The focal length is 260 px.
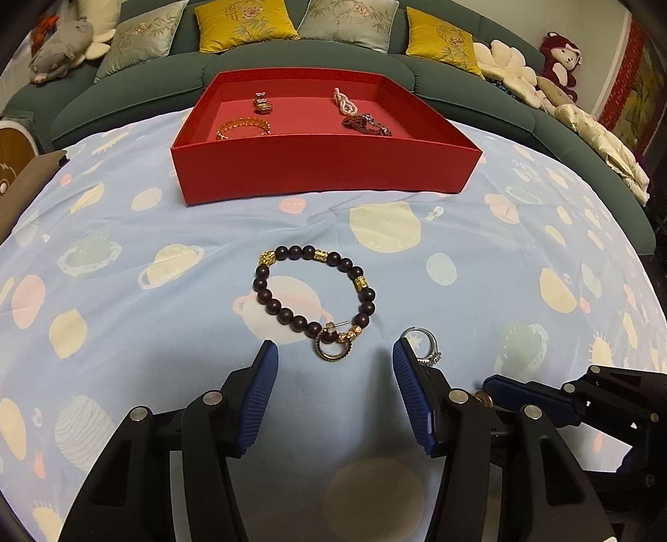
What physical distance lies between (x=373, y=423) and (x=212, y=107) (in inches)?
13.07

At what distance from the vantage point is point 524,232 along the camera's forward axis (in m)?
0.212

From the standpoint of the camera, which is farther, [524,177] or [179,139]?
[524,177]

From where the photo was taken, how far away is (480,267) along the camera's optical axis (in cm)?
17.3

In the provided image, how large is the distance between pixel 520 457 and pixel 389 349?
0.288 feet

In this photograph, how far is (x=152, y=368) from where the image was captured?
0.105m

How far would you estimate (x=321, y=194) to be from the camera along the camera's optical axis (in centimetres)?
19.3

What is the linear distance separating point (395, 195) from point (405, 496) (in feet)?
0.669

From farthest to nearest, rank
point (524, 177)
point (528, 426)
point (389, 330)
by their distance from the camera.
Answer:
point (524, 177)
point (389, 330)
point (528, 426)

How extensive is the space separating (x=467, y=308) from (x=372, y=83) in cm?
35.0

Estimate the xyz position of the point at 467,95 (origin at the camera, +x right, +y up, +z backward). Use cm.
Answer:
(50.3, 67.6, -75.6)

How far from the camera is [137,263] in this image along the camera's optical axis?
0.453 ft

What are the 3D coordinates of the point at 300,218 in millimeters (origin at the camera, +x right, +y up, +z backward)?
(-22, 35, -175)

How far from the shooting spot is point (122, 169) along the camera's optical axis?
194 millimetres

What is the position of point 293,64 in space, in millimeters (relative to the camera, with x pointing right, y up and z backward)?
(-126, 642, -633)

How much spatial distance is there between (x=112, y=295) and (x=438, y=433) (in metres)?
0.182

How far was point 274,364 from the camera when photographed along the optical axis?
11.2 cm

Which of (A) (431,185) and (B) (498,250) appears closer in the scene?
(B) (498,250)

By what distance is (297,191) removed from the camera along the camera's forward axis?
18.9cm

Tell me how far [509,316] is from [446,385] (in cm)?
10.8

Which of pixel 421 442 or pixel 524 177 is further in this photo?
pixel 524 177

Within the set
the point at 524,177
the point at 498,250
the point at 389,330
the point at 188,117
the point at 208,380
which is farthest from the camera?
the point at 524,177

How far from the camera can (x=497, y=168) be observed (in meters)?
0.287
